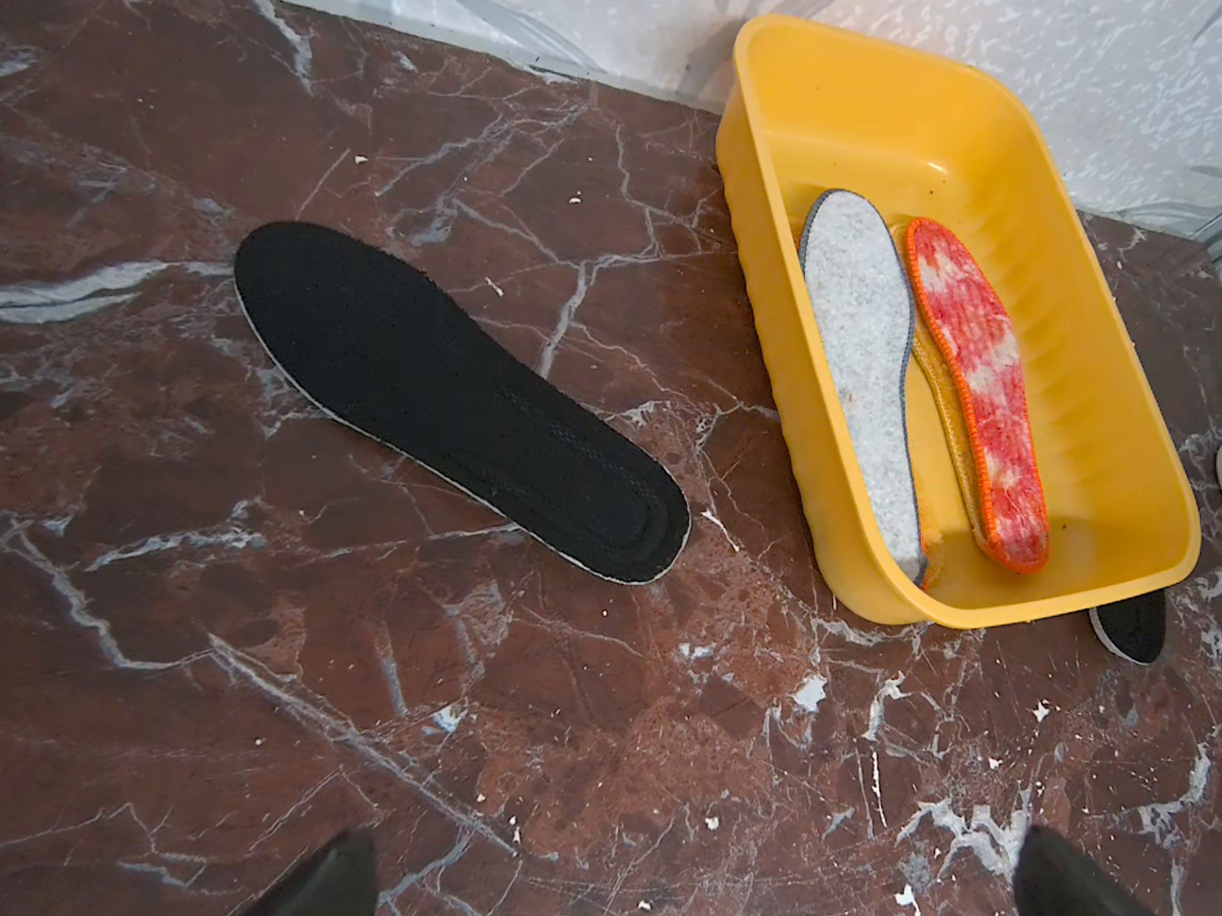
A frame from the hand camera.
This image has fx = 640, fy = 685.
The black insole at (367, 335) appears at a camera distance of 29.2 centimeters.
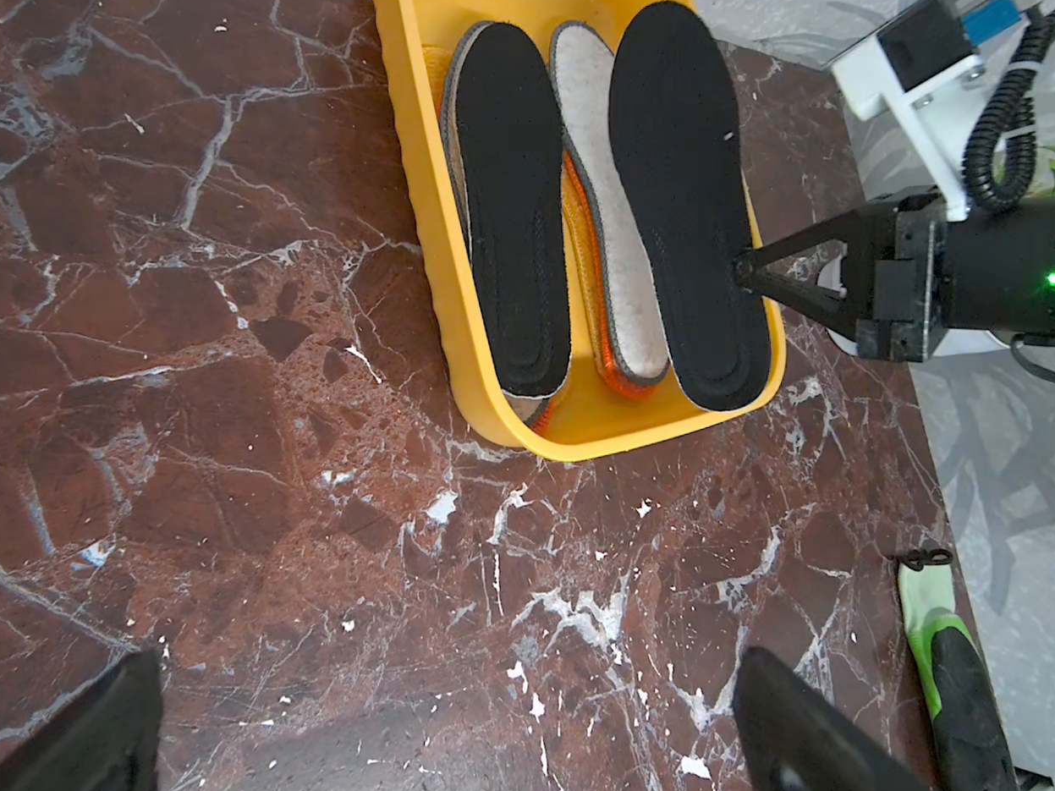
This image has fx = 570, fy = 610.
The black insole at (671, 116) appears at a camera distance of 34.9 centimeters.
